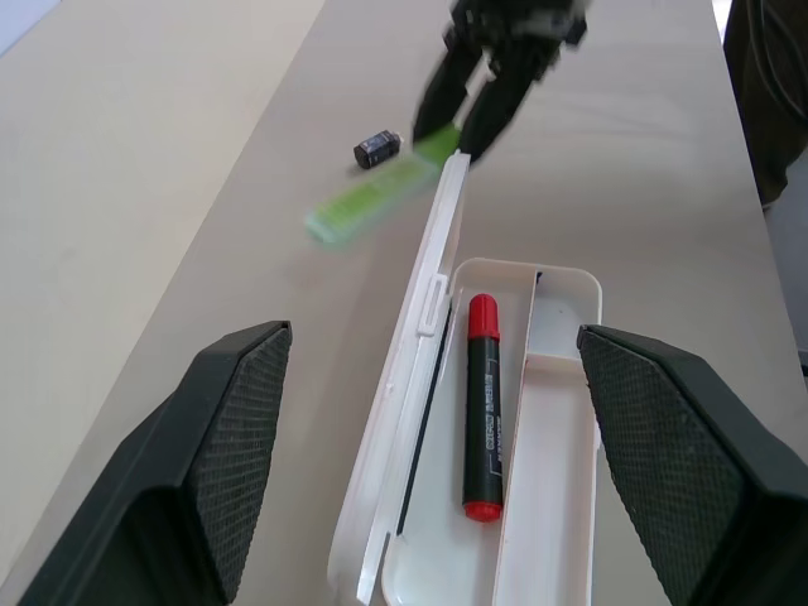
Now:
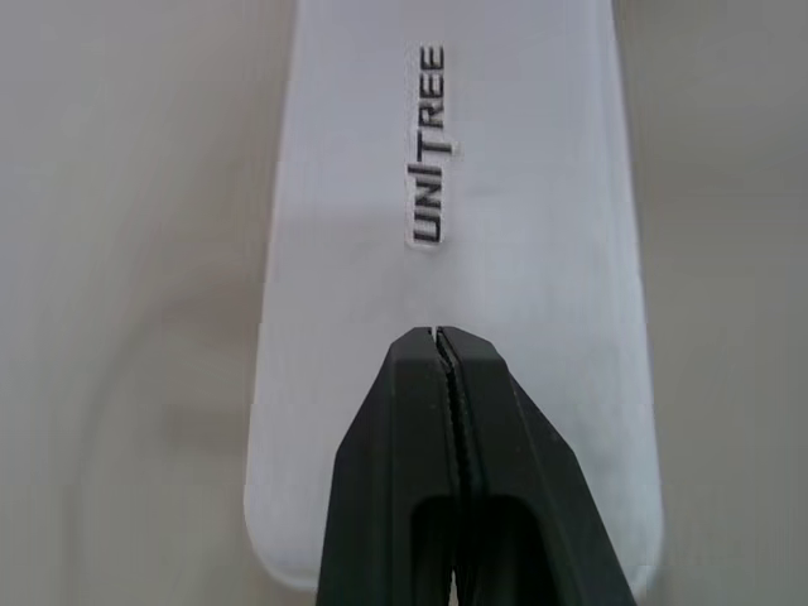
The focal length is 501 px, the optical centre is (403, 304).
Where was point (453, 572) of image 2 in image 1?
on the gripper
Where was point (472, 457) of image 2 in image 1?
on the gripper
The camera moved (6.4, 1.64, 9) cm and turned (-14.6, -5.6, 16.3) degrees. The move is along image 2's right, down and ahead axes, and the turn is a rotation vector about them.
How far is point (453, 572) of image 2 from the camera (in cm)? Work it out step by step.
In image 1: it moves with the camera, so can't triangulate
Depth by eye: about 6.5 cm
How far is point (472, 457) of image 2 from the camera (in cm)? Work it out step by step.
In image 1: it moves with the camera, so can't triangulate
Depth by eye: about 6.2 cm
